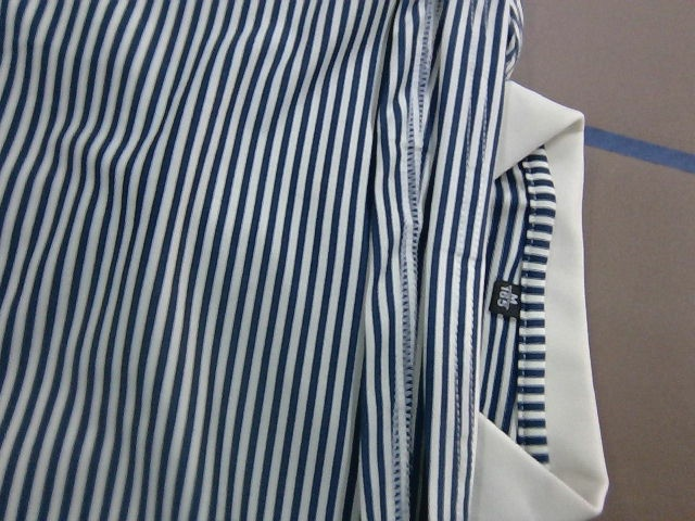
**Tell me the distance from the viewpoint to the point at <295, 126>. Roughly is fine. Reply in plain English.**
That's 20 cm.

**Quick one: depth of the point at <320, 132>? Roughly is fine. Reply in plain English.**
Around 20 cm.

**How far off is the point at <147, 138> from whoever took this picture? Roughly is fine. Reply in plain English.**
Its depth is about 19 cm.

